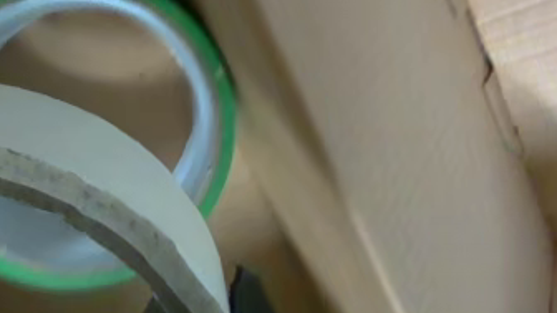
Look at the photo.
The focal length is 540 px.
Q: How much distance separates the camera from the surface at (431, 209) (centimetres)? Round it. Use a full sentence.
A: Looking through the camera, the surface at (431, 209) is about 15 centimetres away.
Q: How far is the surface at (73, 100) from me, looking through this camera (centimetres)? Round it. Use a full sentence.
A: The surface at (73, 100) appears at a camera distance of 19 centimetres.
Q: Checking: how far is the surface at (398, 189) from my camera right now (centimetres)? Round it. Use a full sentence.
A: The estimated depth of the surface at (398, 189) from the camera is 14 centimetres.
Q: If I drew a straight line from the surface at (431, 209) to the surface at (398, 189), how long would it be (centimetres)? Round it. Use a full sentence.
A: Between the surface at (431, 209) and the surface at (398, 189), the distance is 2 centimetres.
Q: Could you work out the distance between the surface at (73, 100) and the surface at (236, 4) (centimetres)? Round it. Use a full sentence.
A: The vector from the surface at (73, 100) to the surface at (236, 4) has a length of 10 centimetres.
